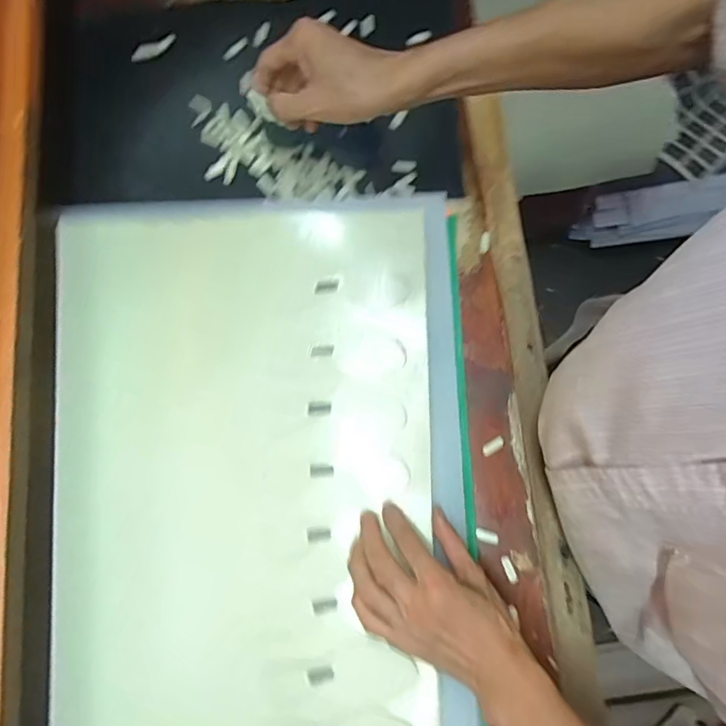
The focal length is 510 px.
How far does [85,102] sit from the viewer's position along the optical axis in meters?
0.621

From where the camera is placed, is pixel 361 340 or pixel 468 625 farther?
pixel 361 340

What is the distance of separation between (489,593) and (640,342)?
0.239 m

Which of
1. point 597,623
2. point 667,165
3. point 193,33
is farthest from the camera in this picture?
point 667,165

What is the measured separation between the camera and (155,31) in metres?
0.625

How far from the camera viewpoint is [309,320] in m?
0.498

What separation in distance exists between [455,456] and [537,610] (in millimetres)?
162

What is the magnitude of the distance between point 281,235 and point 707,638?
0.452m

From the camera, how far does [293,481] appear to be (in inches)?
18.20

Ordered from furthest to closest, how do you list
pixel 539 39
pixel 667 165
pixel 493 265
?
pixel 667 165, pixel 493 265, pixel 539 39

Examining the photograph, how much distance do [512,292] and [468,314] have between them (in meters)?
0.050

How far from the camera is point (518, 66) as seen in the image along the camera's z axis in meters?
0.392

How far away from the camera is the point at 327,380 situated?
1.590 ft

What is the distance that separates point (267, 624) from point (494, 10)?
6.382 feet

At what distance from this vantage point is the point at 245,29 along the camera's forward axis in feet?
2.024

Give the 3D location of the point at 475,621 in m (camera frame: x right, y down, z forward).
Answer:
(0.085, 0.197, 0.385)

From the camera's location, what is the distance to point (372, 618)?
1.311 feet

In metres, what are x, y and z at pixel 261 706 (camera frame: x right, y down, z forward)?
(-0.087, 0.294, 0.433)

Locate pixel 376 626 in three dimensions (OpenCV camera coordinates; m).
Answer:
(0.011, 0.207, 0.399)

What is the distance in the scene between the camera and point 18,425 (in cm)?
41.5

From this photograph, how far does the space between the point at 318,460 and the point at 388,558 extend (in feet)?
0.355

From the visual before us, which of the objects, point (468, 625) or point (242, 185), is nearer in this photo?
point (468, 625)

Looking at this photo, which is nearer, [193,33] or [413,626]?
[413,626]
